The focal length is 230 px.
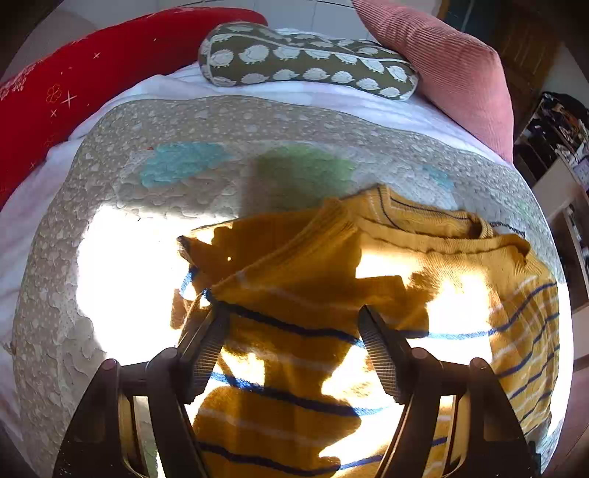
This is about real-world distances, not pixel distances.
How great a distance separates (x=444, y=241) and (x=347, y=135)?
15.7 centimetres

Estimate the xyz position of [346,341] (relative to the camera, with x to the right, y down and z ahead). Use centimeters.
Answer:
(3.3, 5.7, 12.7)

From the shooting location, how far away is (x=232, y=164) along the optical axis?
197 mm

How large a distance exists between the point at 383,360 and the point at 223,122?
25.6cm

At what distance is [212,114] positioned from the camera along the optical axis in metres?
0.22

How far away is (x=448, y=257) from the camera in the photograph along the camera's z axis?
15.7cm

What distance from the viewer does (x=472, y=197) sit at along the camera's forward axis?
0.22 metres

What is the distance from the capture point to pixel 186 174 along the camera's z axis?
18.8 cm

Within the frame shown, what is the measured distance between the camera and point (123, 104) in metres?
0.21

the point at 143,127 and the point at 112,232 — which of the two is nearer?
the point at 112,232

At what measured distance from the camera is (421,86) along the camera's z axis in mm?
329

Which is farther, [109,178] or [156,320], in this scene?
[109,178]

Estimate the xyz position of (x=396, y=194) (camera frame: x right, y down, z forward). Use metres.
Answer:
(0.096, -0.049, 0.192)

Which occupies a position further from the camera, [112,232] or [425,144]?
[425,144]

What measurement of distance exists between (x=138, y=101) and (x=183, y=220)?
0.24m

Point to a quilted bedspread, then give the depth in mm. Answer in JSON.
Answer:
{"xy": [221, 121], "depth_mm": 216}

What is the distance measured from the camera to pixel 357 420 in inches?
4.19

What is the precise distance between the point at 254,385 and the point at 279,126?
9.46 inches
